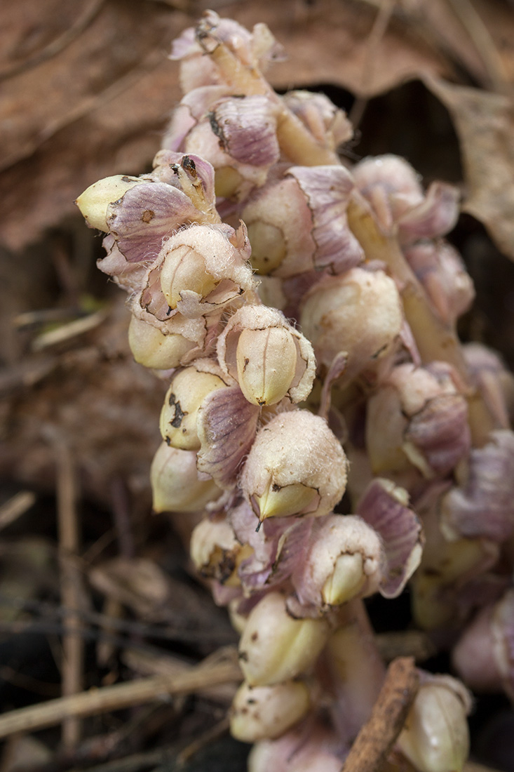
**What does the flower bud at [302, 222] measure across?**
0.013 metres wide.

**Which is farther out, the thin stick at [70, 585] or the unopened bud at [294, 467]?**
The farther one is the thin stick.

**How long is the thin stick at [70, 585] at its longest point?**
Approximately 0.054 metres.

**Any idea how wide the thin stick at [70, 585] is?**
0.003 metres, roughly.

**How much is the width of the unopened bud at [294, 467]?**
About 0.010 metres, judging by the image.

